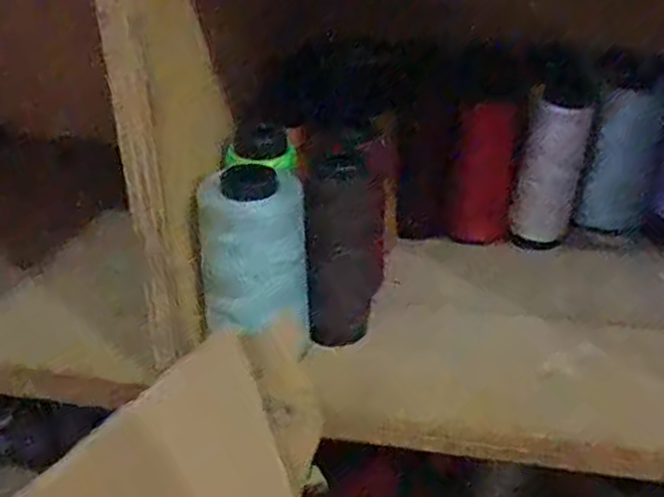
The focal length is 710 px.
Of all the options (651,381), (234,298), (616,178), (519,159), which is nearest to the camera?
(234,298)

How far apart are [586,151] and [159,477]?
323mm

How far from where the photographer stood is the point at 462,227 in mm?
527

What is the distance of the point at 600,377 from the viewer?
1.320 feet

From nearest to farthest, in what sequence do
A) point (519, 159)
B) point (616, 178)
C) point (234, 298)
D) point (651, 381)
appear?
1. point (234, 298)
2. point (651, 381)
3. point (616, 178)
4. point (519, 159)

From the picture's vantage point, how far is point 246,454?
1.195 ft

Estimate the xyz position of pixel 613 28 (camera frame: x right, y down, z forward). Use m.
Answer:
(0.148, -0.116, 0.380)

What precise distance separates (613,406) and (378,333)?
0.136 m

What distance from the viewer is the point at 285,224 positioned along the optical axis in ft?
1.210

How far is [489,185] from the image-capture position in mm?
519

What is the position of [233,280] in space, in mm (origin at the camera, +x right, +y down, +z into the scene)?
(-50, 17, 359)

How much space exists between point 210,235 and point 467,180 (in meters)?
0.232

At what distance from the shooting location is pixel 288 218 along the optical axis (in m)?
0.369

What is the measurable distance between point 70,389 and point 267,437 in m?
0.122

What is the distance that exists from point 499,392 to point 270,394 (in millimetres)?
135

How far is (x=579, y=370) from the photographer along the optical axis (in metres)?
0.405

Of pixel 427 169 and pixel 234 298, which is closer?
pixel 234 298

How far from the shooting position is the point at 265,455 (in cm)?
37.4

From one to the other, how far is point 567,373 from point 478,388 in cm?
5.0

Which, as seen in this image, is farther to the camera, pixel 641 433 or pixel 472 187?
pixel 472 187

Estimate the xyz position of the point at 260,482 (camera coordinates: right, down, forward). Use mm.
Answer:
(-38, 123, 370)

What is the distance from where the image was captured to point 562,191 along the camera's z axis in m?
0.491

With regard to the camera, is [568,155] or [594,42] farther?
[568,155]
